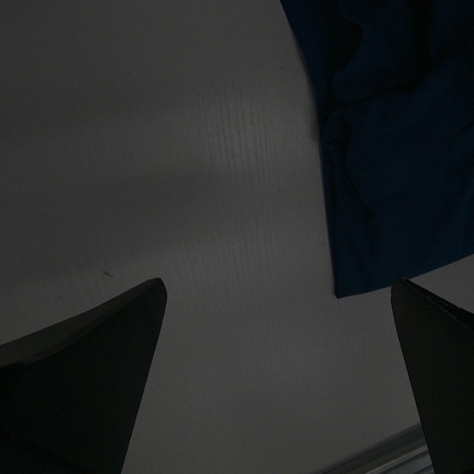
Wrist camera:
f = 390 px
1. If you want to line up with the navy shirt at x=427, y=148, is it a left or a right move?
right
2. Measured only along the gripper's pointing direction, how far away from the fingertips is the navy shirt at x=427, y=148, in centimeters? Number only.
16.5
